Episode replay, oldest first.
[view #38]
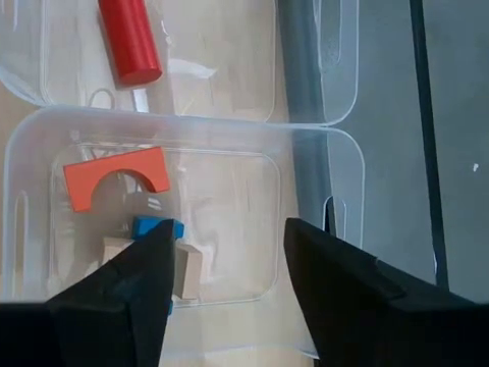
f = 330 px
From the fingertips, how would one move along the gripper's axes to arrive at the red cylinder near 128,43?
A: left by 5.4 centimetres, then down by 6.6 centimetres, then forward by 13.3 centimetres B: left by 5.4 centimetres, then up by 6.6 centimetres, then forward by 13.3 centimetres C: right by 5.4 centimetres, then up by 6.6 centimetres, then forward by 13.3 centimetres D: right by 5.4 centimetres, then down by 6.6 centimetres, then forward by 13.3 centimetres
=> B
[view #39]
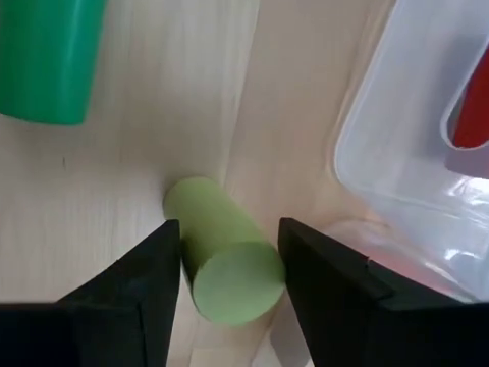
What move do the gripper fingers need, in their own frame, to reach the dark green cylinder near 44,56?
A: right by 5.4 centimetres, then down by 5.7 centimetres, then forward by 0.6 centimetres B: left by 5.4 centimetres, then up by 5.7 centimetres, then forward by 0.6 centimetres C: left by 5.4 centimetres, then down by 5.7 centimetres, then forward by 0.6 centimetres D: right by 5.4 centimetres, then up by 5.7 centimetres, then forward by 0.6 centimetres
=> B
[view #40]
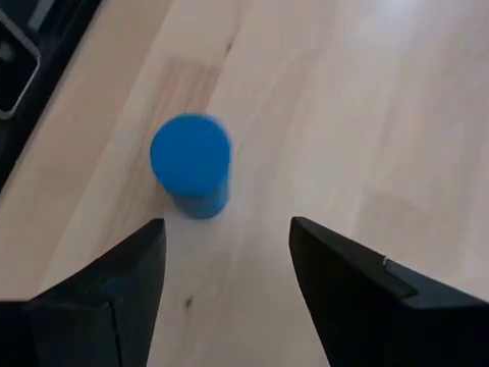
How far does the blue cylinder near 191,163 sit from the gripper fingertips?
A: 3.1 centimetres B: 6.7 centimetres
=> A
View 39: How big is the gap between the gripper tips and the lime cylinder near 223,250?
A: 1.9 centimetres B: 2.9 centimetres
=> A
